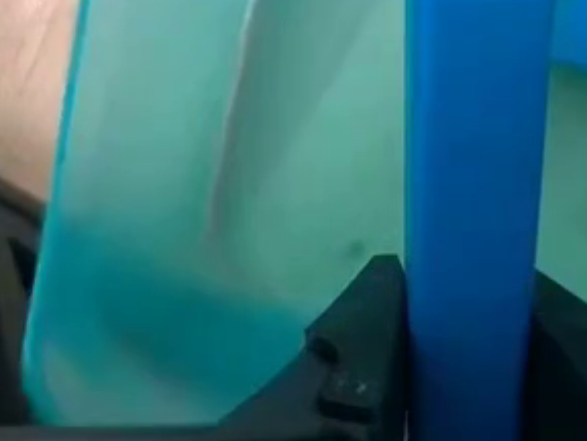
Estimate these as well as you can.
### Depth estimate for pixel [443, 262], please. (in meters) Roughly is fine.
0.07 m.

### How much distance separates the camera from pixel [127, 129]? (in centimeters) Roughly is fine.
18 cm.

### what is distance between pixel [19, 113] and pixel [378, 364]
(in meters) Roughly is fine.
0.15 m.

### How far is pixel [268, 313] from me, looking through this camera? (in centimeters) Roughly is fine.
18 cm.

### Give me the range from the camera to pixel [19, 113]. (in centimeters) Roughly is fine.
19 cm.

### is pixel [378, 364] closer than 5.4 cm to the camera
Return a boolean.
False

